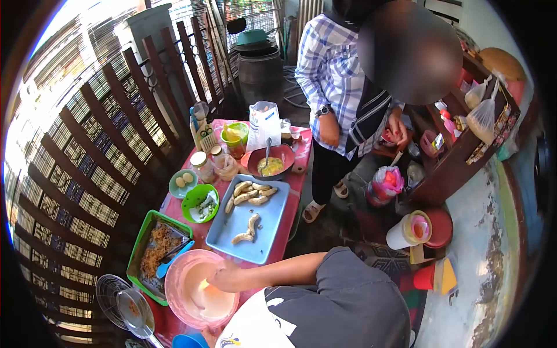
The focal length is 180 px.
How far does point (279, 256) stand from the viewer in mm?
555

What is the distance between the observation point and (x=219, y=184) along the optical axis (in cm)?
76.8

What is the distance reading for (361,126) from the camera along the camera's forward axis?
59.7 centimetres

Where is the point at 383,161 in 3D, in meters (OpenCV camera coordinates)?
(1.065, -0.144, 1.547)

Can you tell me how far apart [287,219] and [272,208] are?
7.8cm

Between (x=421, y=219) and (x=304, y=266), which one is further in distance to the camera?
(x=421, y=219)

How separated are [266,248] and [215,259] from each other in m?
0.180

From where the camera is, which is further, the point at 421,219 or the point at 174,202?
the point at 421,219

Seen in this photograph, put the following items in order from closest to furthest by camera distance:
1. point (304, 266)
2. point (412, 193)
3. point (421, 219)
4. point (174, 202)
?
1. point (304, 266)
2. point (174, 202)
3. point (421, 219)
4. point (412, 193)

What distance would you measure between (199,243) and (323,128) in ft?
2.206

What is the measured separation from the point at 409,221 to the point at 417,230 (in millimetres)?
100

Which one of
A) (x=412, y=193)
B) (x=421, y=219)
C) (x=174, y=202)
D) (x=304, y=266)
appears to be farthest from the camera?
(x=412, y=193)

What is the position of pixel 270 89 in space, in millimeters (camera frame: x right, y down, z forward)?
(-72, -1030, 1939)

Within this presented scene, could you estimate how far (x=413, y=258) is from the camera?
102.0 centimetres

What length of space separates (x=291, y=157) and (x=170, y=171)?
1085 millimetres

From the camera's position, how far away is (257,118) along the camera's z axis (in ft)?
2.142

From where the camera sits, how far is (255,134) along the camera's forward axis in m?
0.726

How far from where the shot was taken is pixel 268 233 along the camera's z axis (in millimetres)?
612

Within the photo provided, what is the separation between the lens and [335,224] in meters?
1.302

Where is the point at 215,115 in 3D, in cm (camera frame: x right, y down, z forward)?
(-62.7, -62.0, 166.4)

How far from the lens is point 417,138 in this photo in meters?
1.230

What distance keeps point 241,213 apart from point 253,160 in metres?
0.222
